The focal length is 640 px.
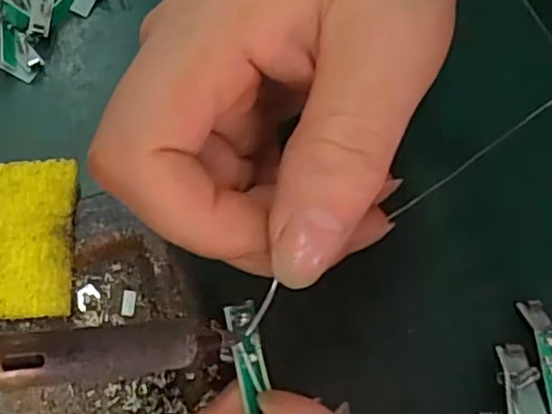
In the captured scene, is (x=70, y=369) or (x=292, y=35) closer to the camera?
(x=292, y=35)

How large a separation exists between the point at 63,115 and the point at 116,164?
0.133m

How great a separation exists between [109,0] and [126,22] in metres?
0.014

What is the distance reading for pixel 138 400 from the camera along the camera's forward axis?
198 mm

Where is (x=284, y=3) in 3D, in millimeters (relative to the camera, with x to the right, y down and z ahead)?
(2, -44, 138)

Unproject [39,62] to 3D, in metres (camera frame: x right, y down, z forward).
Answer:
(-0.095, -0.058, 0.243)

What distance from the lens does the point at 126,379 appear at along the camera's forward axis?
20.0cm

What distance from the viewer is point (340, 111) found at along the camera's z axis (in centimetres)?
13.6

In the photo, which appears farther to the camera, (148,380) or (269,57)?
(148,380)

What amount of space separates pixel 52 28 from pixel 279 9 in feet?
0.505

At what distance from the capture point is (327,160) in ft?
0.445

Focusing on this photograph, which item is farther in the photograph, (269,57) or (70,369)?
(70,369)

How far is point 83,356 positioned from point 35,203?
0.171 ft

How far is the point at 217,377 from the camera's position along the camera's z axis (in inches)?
7.68

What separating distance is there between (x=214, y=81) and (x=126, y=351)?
4.14 inches

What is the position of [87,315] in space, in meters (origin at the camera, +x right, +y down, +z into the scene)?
(-0.061, 0.035, 0.206)

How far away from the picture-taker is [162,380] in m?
0.201

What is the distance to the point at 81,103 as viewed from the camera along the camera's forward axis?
0.247 meters

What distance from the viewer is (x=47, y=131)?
9.45 inches

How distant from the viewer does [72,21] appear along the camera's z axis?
26.0 centimetres
